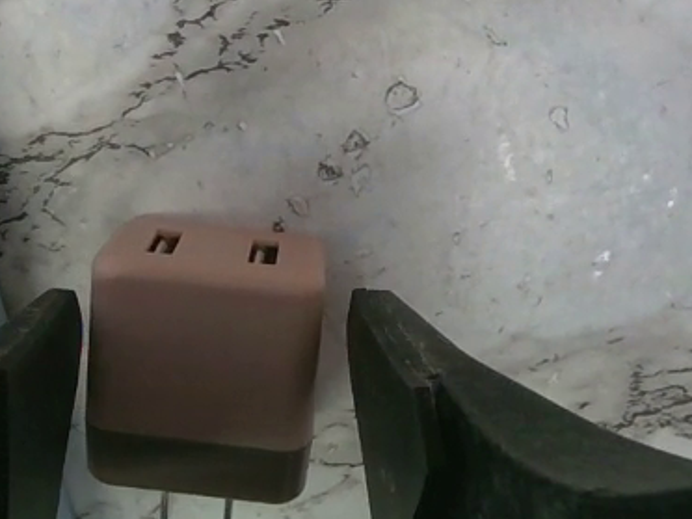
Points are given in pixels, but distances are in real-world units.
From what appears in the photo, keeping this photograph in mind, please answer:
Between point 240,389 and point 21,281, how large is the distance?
5.7 cm

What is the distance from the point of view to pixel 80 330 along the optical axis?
0.466 ft

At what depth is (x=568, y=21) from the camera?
0.466 ft

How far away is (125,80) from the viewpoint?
14.4 cm

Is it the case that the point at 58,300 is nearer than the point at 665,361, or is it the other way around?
the point at 58,300

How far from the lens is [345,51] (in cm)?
14.3

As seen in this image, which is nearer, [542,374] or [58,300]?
[58,300]

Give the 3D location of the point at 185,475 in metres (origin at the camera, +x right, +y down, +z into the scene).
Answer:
(-0.028, 0.038, 0.141)

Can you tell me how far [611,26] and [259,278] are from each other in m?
0.07

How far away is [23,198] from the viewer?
15.2cm

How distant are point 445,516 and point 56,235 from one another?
100 mm

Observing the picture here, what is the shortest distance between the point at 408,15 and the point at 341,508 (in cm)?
10.6

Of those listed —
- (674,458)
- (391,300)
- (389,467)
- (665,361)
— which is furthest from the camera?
(665,361)

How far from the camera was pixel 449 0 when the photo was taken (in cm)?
14.0

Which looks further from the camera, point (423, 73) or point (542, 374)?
point (542, 374)

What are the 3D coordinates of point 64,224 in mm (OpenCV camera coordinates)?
(-56, -7, 154)

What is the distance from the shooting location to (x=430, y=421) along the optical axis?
0.10 meters

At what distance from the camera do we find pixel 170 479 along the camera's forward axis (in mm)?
142

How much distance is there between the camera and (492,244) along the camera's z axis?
0.518 feet

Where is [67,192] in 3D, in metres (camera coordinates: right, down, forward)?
(-0.054, -0.013, 0.152)

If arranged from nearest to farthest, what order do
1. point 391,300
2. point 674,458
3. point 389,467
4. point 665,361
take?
point 674,458 < point 389,467 < point 391,300 < point 665,361

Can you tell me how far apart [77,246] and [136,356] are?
0.04 metres
